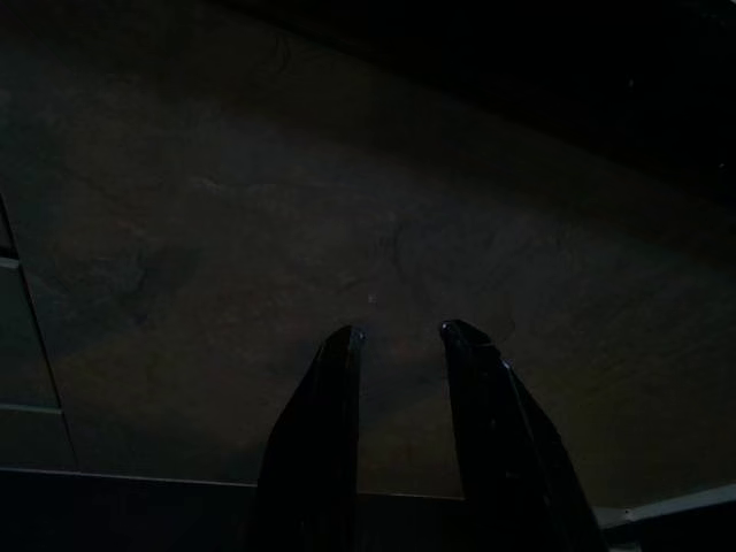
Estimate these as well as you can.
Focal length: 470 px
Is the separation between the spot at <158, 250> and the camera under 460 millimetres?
Yes
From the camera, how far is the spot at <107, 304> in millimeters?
309
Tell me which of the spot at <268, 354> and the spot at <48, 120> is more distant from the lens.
spot at <268, 354>
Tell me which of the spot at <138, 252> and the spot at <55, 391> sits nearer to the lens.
spot at <138, 252>
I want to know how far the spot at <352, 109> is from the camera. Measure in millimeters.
210
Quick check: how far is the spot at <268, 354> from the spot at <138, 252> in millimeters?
132
